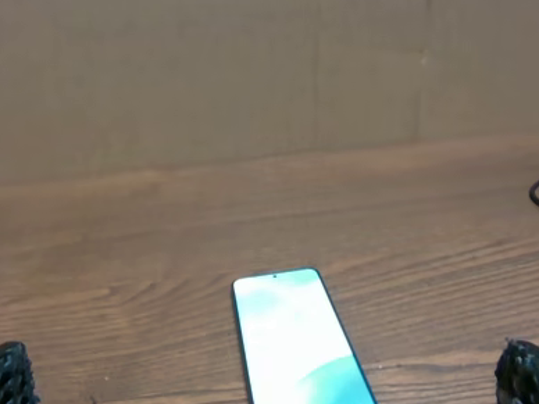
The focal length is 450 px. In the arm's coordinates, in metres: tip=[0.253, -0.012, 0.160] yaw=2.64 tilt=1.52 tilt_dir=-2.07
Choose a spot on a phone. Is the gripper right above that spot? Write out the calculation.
Phone: at (313, 403)
Spot straight below the gripper: below the image
Offset right in the image ≈ 0.031 m
Offset up in the image ≈ 0.116 m
Image right, in the arm's axes = (cos(yaw), sin(yaw)) = (cos(2.64), sin(2.64)) = (-0.877, 0.481)
Image up, in the arm's axes = (-sin(yaw), cos(yaw)) = (-0.481, -0.877)
Move = offset right × image right + offset up × image up = 0.031 × (-0.877, 0.481) + 0.116 × (-0.481, -0.877) = (-0.083, -0.087) m
New position = tip + move = (0.253, -0.012) + (-0.083, -0.087) = (0.170, -0.099) m
Length of the move = √((-0.083)² + (-0.087)²) = 0.120 m
Lined up (within 0.02 m)? 0.120 ≥ 0.02, so no
